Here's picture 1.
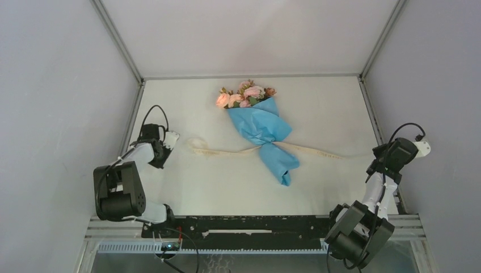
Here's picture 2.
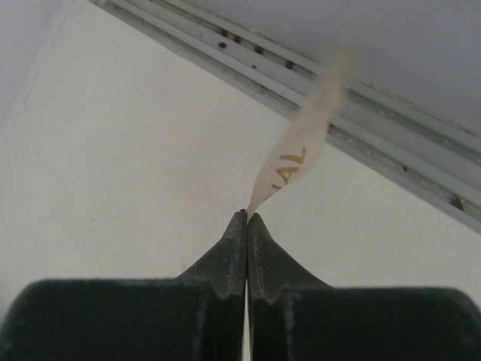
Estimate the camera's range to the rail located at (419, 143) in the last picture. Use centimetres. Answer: The rail located at (419, 143) in the last picture sits 23.4 cm from the camera.
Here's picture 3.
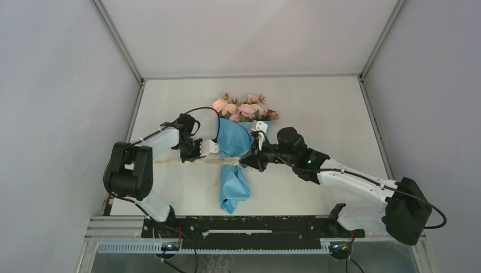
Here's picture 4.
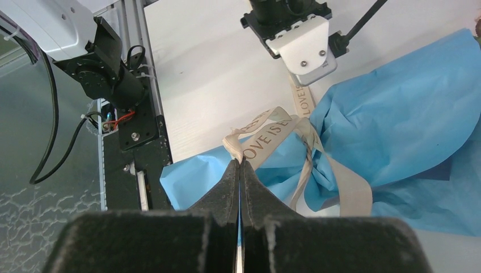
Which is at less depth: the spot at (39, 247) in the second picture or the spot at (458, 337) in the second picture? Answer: In the comparison between the spot at (39, 247) in the second picture and the spot at (458, 337) in the second picture, the closer to the camera is the spot at (458, 337) in the second picture.
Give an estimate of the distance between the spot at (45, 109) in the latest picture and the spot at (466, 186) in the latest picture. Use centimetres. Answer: From the spot at (45, 109) in the latest picture to the spot at (466, 186) in the latest picture it is 69.5 cm.
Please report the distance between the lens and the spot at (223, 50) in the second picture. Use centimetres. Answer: The distance between the camera and the spot at (223, 50) in the second picture comes out to 32.5 cm.
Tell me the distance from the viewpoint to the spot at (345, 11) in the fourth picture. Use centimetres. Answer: The spot at (345, 11) in the fourth picture lies at roughly 40.2 cm from the camera.
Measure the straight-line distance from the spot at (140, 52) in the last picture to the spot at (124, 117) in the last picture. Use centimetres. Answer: The distance of the spot at (140, 52) in the last picture from the spot at (124, 117) in the last picture is about 14.9 cm.
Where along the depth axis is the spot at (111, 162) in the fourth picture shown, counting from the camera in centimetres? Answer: The spot at (111, 162) in the fourth picture shown has a depth from the camera of 40.9 cm.
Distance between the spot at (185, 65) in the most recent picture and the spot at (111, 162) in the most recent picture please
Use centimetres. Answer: The spot at (185, 65) in the most recent picture and the spot at (111, 162) in the most recent picture are 21.3 cm apart.
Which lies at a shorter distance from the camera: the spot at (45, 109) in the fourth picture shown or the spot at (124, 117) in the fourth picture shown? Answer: Between the spot at (45, 109) in the fourth picture shown and the spot at (124, 117) in the fourth picture shown, the one that comes first in depth is the spot at (124, 117) in the fourth picture shown.
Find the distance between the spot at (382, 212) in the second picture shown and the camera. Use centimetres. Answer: From the look of it, the spot at (382, 212) in the second picture shown is 22.6 cm from the camera.
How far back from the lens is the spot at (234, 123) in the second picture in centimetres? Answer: Relative to the camera, the spot at (234, 123) in the second picture sits at a depth of 29.9 cm.
